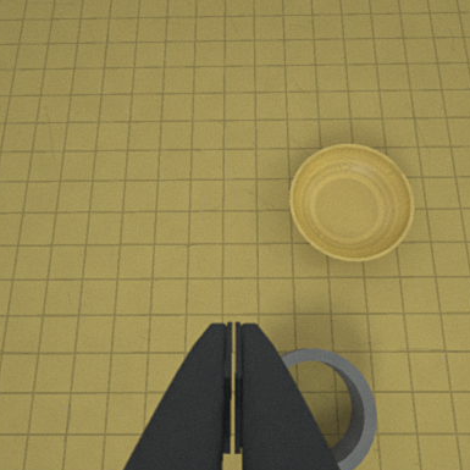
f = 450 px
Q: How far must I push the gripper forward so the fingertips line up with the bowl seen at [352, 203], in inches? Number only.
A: 12.7
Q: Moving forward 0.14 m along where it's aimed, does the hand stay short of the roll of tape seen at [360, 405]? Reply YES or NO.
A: YES
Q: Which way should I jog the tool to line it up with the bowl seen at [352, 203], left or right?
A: right
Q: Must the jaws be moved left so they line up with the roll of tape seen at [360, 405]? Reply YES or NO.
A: NO
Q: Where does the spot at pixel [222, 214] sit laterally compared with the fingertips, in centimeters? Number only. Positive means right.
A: -1.2
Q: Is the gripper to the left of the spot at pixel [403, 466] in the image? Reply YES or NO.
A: YES
